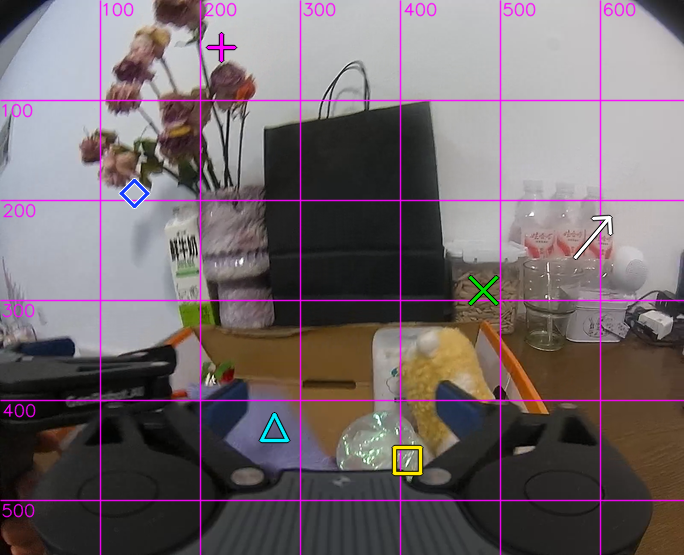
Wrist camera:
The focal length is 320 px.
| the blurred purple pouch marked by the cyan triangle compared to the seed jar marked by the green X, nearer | blurred purple pouch |
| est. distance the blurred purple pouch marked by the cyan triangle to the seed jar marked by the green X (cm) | 32 |
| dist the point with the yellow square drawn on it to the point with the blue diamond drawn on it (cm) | 83 |
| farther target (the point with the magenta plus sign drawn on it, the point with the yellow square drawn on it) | point with the magenta plus sign drawn on it |
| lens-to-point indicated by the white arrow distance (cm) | 38 |
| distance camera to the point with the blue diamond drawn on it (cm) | 64 |
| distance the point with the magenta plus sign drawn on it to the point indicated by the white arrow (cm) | 82 |
